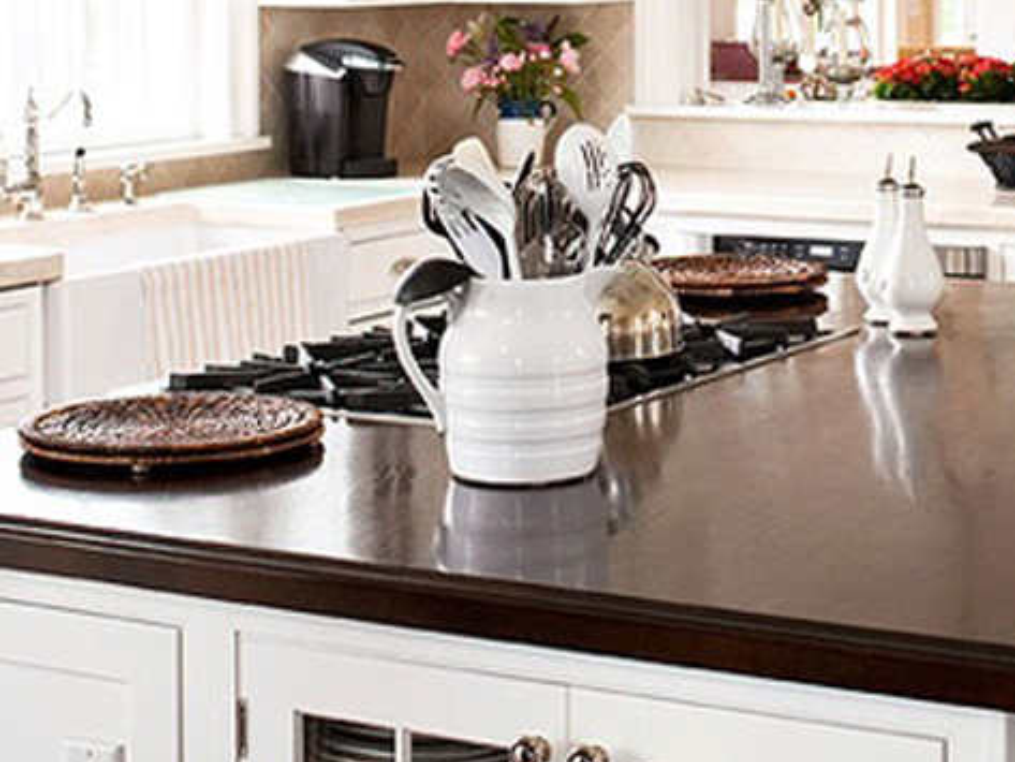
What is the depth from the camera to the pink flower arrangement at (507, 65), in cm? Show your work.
Edge pixels: (446, 46), (586, 46)
Actual size across the line of sight ≈ 35.4 cm
Apparent size = 586 − 446 = 140 px
Focal length ≈ 2630 px
Depth = focal length × actual size / apparent size = 2630 × 35.4 / 140 = 665.0 cm
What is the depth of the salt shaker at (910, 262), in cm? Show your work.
Edge pixels: (910, 160), (910, 342)
Actual size across the line of sight ≈ 26.9 cm
Apparent size = 342 − 160 = 182 px
Depth = focal length × actual size / apparent size = 2630 × 26.9 / 182 = 388.7 cm
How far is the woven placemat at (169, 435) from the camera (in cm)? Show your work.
Edge pixels: (17, 441), (324, 421)
Actual size across the line of sight ≈ 33.4 cm
Apparent size = √((324 − 17)² + (441 − 421)²) = 308 px
Depth = focal length × actual size / apparent size = 2630 × 33.4 / 308 = 285.2 cm
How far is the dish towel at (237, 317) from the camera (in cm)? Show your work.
Edge pixels: (145, 319), (312, 291)
Actual size across the line of sight ≈ 32.2 cm
Apparent size = √((312 − 145)² + (319 − 291)²) = 169 px
Depth = focal length × actual size / apparent size = 2630 × 32.2 / 169 = 501.1 cm
